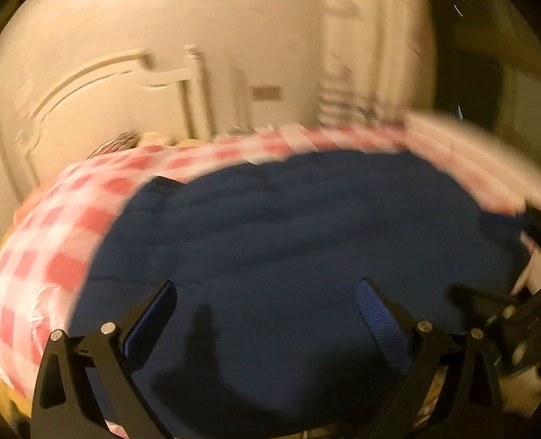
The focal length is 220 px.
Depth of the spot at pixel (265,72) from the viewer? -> Approximately 103.0cm.
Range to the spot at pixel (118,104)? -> 89.2cm from the camera.
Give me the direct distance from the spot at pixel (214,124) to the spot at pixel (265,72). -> Straight line: 42.2cm.
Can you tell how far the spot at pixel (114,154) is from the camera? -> About 44.7cm.
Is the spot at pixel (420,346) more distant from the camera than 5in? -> No
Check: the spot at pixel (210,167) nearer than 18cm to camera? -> No
